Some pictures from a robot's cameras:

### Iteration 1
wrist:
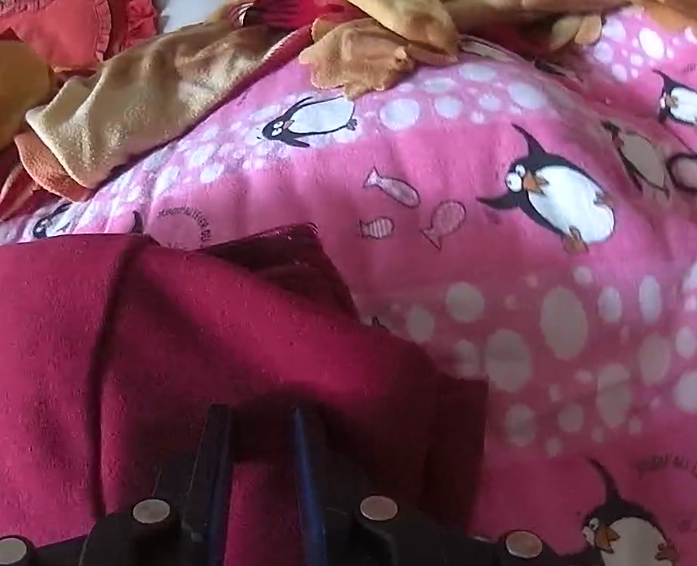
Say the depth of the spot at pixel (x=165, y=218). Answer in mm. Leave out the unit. 214
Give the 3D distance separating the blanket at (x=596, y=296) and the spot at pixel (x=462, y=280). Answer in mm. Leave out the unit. 51
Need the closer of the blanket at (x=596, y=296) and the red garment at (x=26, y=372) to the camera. red garment

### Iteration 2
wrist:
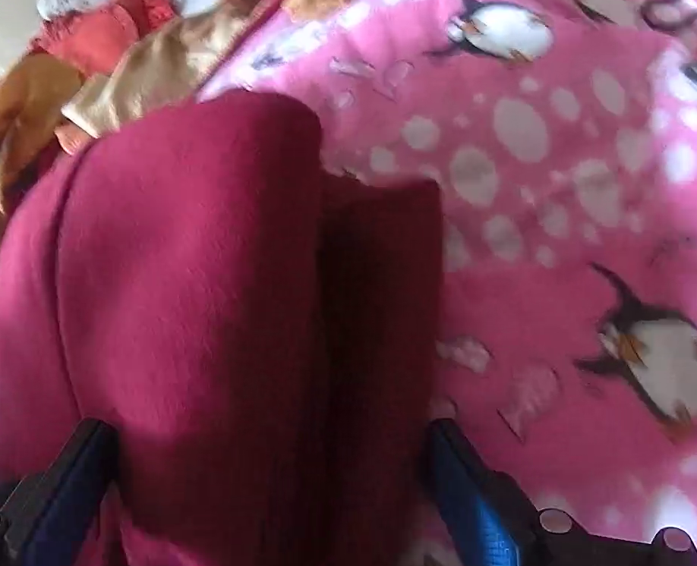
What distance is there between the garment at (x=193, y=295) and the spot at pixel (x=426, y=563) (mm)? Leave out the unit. 88
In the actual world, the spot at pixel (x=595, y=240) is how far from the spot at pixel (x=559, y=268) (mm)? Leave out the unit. 17
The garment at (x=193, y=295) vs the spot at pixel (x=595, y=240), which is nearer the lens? garment at (x=193, y=295)
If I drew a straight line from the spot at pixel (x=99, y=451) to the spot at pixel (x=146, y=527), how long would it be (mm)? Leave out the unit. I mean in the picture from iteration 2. 20
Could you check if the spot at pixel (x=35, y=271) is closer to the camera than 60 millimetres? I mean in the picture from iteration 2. No
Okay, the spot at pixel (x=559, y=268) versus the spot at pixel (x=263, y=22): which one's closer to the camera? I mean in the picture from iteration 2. spot at pixel (x=559, y=268)
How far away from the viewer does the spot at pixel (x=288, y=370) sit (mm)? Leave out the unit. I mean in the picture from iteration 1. 118
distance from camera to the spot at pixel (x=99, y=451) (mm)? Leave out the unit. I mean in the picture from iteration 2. 88
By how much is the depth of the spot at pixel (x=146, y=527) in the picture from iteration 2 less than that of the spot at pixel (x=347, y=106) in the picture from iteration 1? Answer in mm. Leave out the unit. 136
